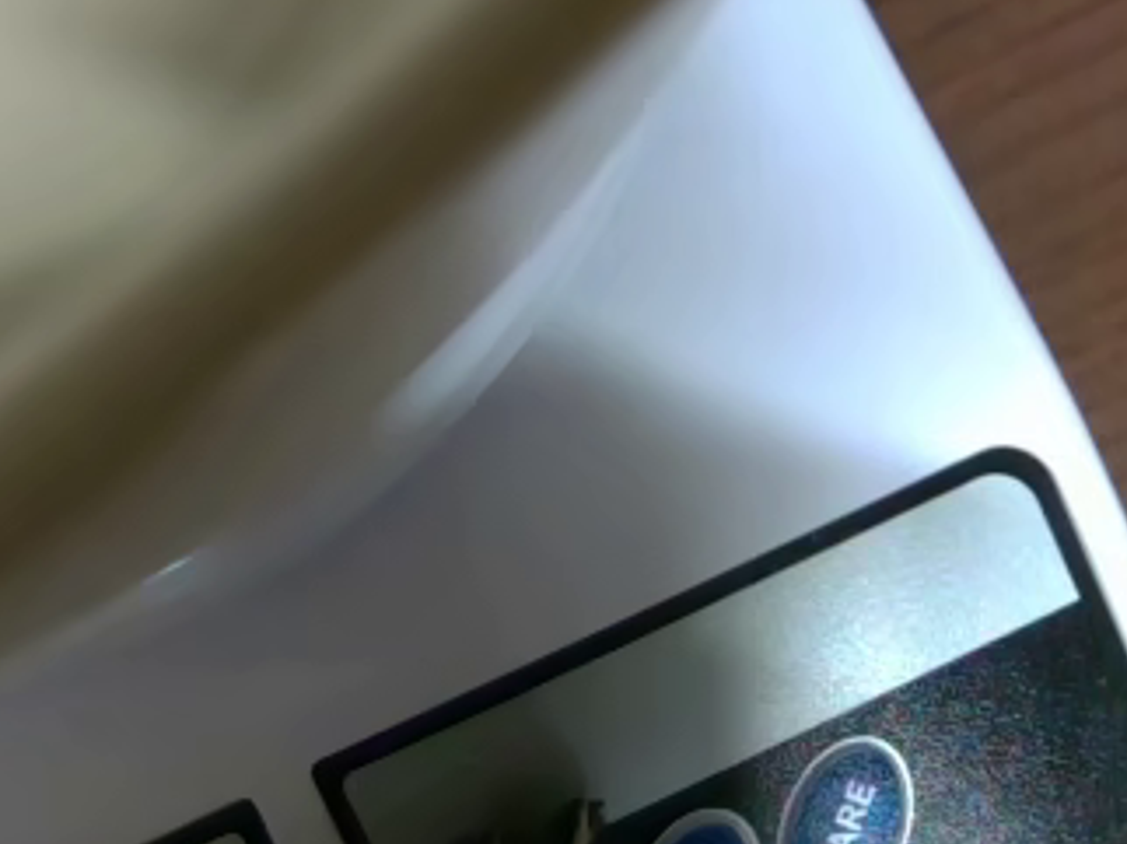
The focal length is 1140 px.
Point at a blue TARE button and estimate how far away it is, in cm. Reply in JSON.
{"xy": [848, 817], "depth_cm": 9.6}
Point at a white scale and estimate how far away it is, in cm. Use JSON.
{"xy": [785, 358], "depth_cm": 9.7}
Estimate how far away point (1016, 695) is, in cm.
9.7
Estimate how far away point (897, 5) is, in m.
0.12
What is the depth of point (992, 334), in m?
0.10
